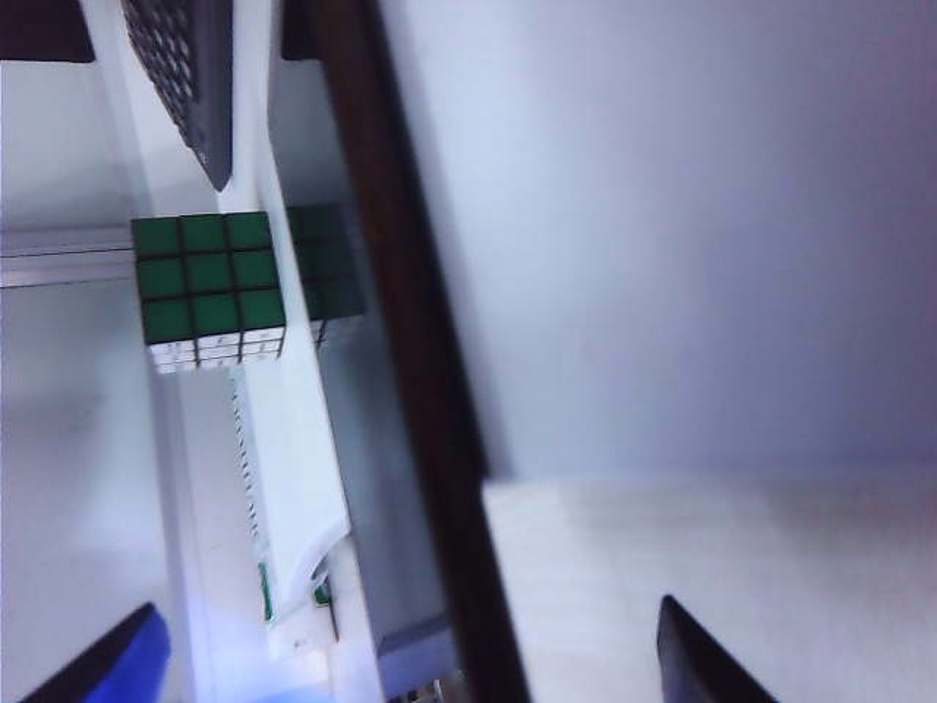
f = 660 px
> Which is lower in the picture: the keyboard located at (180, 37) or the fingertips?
The fingertips.
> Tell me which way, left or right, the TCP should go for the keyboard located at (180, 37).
left
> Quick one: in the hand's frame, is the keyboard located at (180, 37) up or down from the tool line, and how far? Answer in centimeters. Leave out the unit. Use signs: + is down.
-3.5
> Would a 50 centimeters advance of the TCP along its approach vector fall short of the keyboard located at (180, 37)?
No.
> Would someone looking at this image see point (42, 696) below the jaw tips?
Yes.
